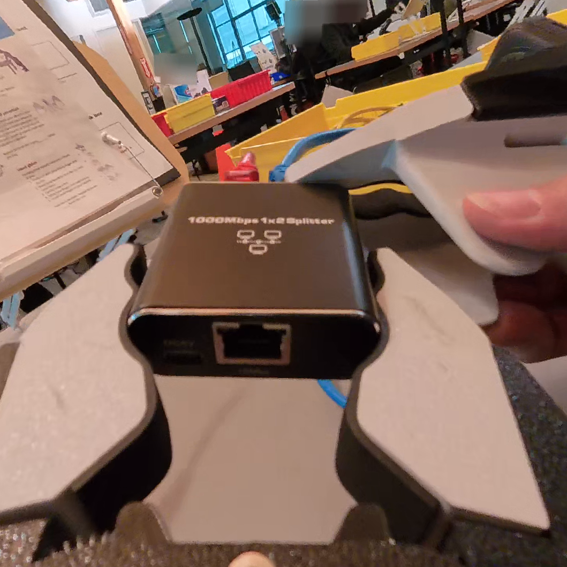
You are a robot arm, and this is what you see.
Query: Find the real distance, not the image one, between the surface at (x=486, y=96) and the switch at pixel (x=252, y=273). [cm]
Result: approximately 8.6 cm
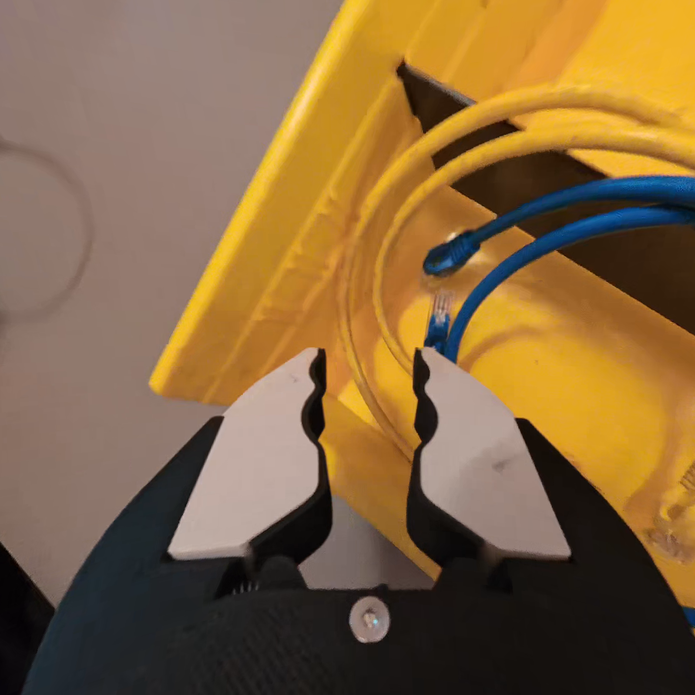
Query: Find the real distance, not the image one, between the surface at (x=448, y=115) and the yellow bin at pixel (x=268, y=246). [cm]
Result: approximately 7.5 cm
